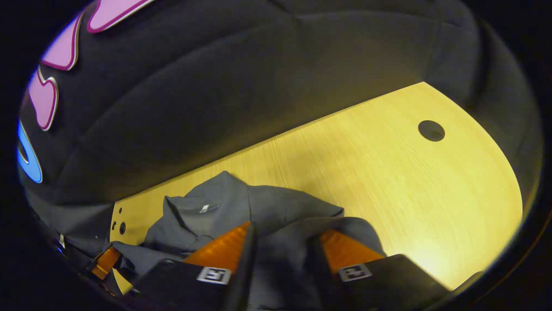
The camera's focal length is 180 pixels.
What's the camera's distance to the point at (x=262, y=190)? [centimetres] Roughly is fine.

28 cm

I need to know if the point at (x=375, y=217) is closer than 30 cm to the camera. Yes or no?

yes

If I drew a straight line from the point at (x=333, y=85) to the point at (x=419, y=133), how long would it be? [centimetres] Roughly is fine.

19 cm

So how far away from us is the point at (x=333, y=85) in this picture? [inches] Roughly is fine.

9 in

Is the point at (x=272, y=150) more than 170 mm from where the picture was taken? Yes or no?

yes

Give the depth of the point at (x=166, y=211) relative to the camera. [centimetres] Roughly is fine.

30 cm

